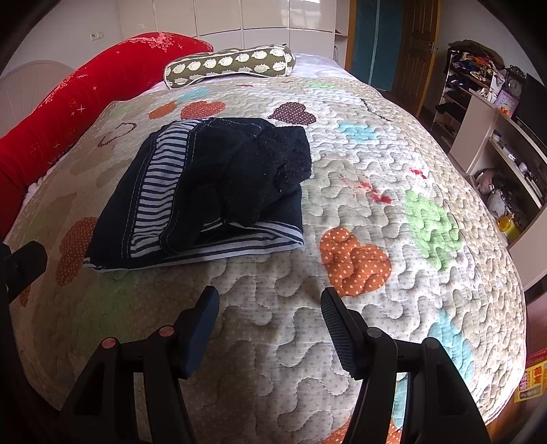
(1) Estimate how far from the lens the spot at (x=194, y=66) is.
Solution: 45.1 cm.
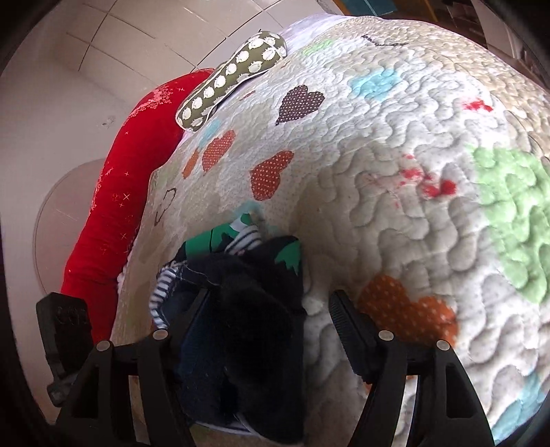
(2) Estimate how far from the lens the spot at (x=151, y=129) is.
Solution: 65.0 cm.
